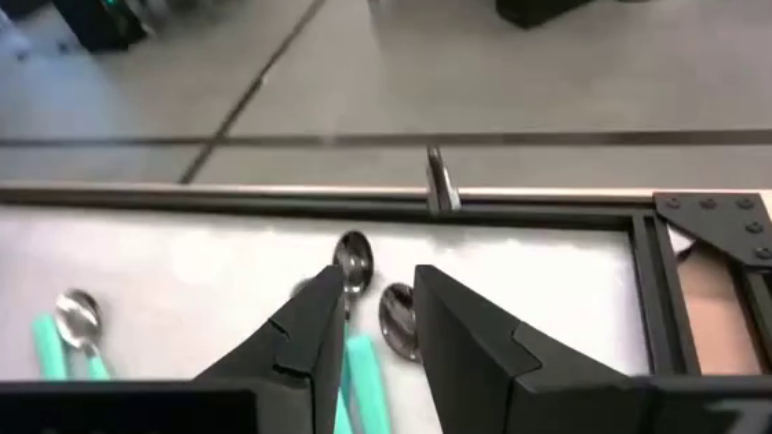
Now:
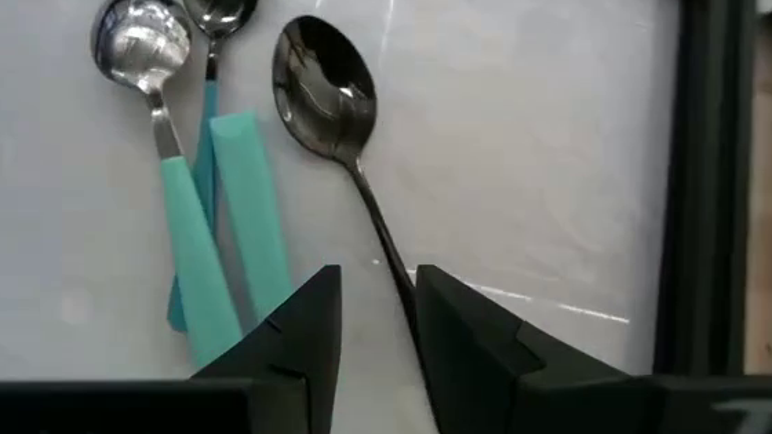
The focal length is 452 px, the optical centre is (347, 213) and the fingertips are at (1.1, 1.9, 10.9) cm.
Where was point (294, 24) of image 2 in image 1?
[389, 287]
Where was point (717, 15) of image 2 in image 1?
[643, 252]
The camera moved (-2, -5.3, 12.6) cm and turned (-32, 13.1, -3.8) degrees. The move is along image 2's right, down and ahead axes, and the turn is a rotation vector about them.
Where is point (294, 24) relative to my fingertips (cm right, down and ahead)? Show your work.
In image 1: (389, 287)
Lens distortion: small
With the camera's turn undone = (389, 287) rotated by (32, -13.1, 3.8) degrees = (285, 22)
Disparity in x = 285 - 294 = -9 px, too small to triangulate
Depth ≈ 17.9 cm
Right of the camera = (x - centre x) · depth / focal length = (294 - 347) · 17.9 / 452 = -2.1 cm
Down from the camera = (y - centre y) · depth / focal length = (24 - 213) · 17.9 / 452 = -7.5 cm
From the fingertips = (right, down, depth) - fingertips = (-2.1, -7.5, 17.9) - (1.1, 1.9, 10.9) = (-3.2, -9.4, 7.0) cm
Would closing now pinch that exact spot? no
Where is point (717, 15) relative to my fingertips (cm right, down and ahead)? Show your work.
In image 1: (643, 252)
Lens distortion: small
With the camera's turn undone = (643, 252) rotated by (32, -13.1, 3.8) degrees = (537, 10)
Disparity in x = 537 - 717 = -180 px
Pixels from centre = 537 - 347 = 190 px
Depth = (focal length · move right - pixels from centre · move ahead) / disparity = (452 · (-2) - 190 · 12.6) / (-180) = (-904 - 2394) / (-180) = -3298 / (-180) = 18.3 cm
Right of the camera ≈ 15.2 cm
Down from the camera ≈ -8.1 cm
From the fingertips = (right, down, depth) - fingertips = (15.2, -8.1, 18.3) - (1.1, 1.9, 10.9) = (14.1, -10.0, 7.4) cm
Would closing now pinch that exact spot? no
